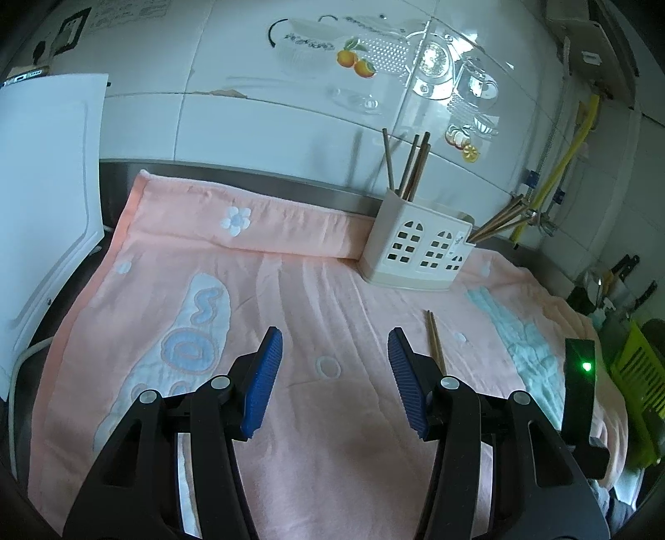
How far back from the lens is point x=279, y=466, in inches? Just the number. 5.8
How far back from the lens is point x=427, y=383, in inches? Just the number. 3.1
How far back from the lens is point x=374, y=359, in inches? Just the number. 10.7
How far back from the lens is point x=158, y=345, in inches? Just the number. 7.7
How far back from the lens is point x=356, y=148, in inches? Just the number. 14.7
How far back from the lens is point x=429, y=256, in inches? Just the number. 15.5
